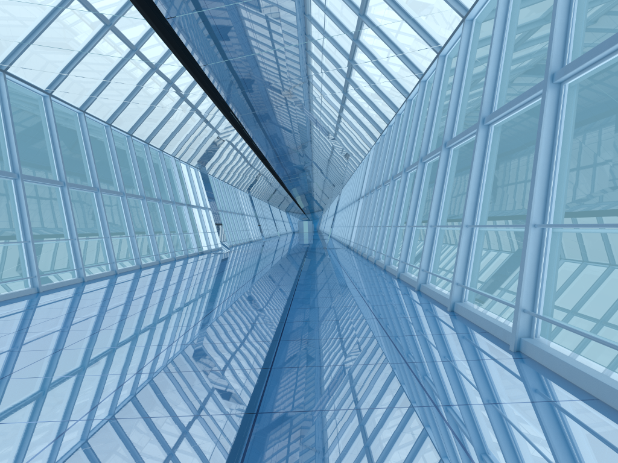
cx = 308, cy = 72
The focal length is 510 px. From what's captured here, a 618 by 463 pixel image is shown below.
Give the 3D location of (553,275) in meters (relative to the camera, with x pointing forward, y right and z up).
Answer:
(27.30, 13.08, -10.85)

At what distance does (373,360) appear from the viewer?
12.8 feet

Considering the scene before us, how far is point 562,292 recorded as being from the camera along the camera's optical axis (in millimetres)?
27699

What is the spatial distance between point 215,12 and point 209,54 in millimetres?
1453

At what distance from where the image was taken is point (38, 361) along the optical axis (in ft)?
14.1

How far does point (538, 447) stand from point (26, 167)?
3767cm

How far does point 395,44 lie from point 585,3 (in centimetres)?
3736

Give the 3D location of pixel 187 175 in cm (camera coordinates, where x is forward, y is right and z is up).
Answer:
(2469, -585, -497)

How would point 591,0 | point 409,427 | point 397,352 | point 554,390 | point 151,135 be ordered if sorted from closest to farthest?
point 409,427 < point 554,390 < point 397,352 < point 151,135 < point 591,0

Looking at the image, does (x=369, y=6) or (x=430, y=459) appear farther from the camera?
(x=369, y=6)

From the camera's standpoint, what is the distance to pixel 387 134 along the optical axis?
18.6m

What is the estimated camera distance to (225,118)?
12.3m

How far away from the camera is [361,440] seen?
2.46 m

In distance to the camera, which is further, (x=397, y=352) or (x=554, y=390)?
(x=397, y=352)

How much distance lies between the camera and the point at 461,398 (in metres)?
2.99

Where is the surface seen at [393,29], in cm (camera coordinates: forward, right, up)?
(880, 145, 73)

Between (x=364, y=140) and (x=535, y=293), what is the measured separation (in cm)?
1687

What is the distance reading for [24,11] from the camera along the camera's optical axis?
6.83 m

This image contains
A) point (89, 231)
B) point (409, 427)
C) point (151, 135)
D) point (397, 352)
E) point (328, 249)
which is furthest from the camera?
point (89, 231)

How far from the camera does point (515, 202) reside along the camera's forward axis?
26011 millimetres

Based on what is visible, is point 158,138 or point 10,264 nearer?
point 158,138

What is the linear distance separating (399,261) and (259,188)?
30.1 meters

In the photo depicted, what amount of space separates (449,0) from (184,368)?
627 cm
